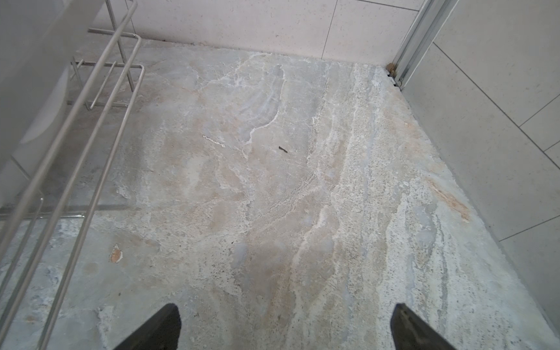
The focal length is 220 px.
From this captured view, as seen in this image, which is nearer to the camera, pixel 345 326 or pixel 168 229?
pixel 345 326

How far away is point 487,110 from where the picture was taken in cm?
30.0

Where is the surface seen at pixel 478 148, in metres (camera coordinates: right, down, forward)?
(0.276, -0.033, 0.308)

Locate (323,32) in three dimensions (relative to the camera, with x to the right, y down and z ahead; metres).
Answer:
(0.073, -0.225, 0.391)

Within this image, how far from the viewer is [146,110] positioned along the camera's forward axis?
0.804 feet

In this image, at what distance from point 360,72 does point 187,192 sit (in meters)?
0.33

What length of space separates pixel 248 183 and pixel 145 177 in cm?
9.0

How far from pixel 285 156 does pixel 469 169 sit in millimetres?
280

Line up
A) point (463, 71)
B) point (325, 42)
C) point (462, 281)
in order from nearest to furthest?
point (462, 281) < point (463, 71) < point (325, 42)

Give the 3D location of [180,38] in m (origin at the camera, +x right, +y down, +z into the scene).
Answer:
(-0.162, -0.206, 0.372)

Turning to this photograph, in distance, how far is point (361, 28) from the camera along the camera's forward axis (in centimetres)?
39.2

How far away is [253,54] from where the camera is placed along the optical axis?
1.155 ft

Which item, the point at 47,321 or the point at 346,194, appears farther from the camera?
the point at 346,194

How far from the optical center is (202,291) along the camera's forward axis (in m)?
0.15

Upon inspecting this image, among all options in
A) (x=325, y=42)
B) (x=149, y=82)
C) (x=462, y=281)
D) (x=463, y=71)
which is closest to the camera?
(x=462, y=281)

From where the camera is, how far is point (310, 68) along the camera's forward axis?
35.6 centimetres

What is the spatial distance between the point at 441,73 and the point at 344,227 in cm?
33.2

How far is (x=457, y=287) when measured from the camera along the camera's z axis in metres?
0.18

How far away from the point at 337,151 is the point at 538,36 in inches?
9.93

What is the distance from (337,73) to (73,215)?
364 mm

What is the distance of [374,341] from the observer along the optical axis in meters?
0.14

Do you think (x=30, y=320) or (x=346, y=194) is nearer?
(x=30, y=320)

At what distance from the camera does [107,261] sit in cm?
14.8
